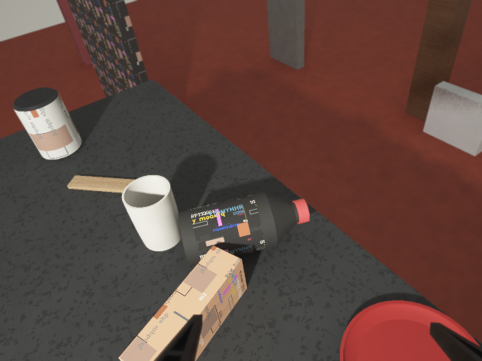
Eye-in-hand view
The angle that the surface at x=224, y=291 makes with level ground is 90°.
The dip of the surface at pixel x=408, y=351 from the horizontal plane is 0°.
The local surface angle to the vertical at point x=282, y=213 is 41°.
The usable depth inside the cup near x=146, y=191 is 82 mm.
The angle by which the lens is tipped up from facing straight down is 48°.
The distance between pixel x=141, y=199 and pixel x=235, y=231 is 145 mm.
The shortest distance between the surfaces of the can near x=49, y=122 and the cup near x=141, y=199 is 255 mm.
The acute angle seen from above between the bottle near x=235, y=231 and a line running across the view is 12°.
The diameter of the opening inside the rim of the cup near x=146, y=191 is 55 mm.
